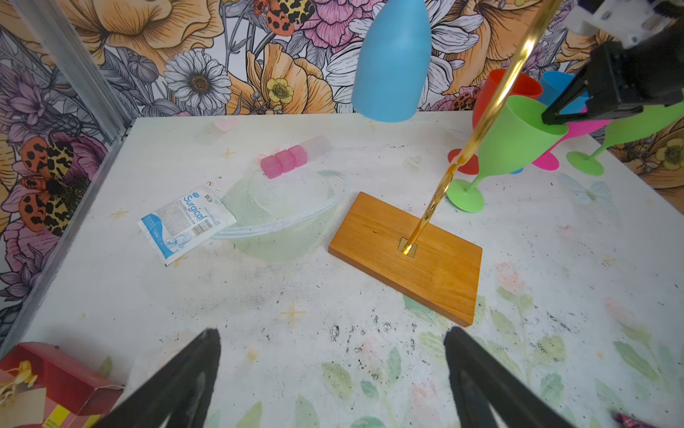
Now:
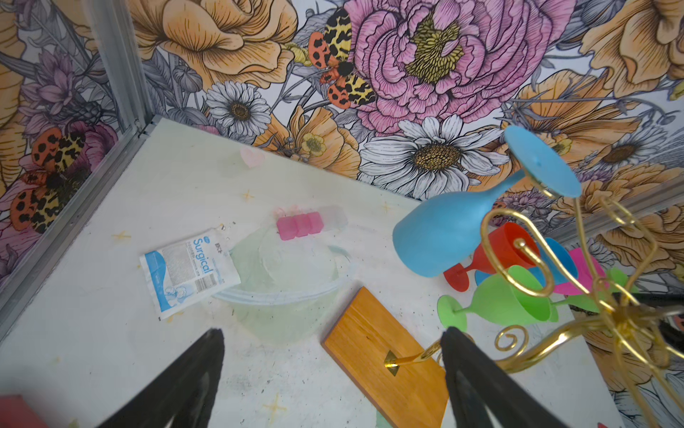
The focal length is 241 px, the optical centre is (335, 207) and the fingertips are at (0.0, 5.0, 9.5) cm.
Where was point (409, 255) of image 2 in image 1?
[373, 111]
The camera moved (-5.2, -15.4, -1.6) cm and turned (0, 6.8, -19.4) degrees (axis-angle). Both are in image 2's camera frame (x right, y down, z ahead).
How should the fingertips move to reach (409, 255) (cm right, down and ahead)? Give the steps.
Match in image 1: (373, 111)
Lens distortion: small
With the camera's turn undone = (373, 111) rotated by (0, -6.8, 19.4) degrees = (374, 126)
Parallax in y = 126 - 255 = -129 px
Pixels from centre = 126 - 207 = -81 px
Depth = (focal length · move down - pixels from centre · move ahead) / parallax = (241 · (-15.4) - (-81) · (-1.6)) / (-129) = (-3711.4 - 129.6) / (-129) = -3841 / (-129) = 29.8 cm
Right of the camera ≈ 9.3 cm
Down from the camera ≈ 5.6 cm
Offset = (right, down, depth) - fingertips = (9.3, 5.6, 29.8) - (0.0, 5.0, 9.5) = (9.3, 0.6, 20.3) cm
Would the fingertips close on that exact spot? no
